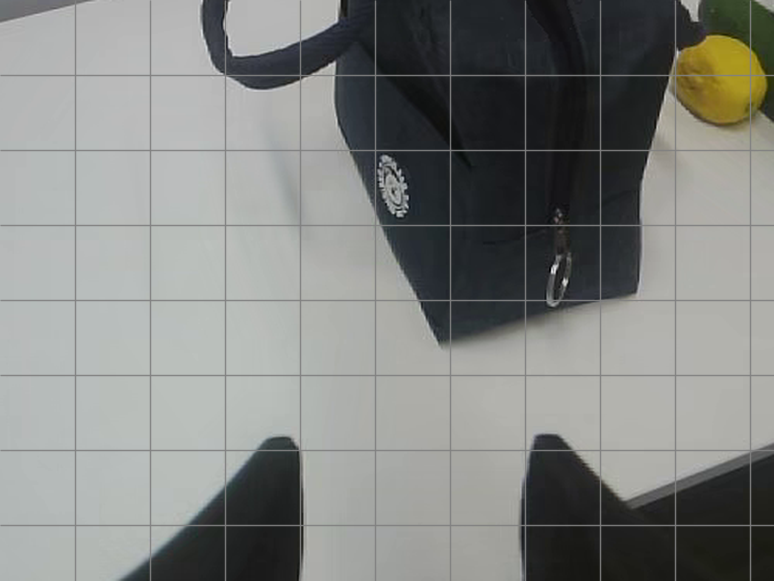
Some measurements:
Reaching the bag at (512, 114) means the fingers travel 4 cm to the right, 3 cm up and 22 cm forward.
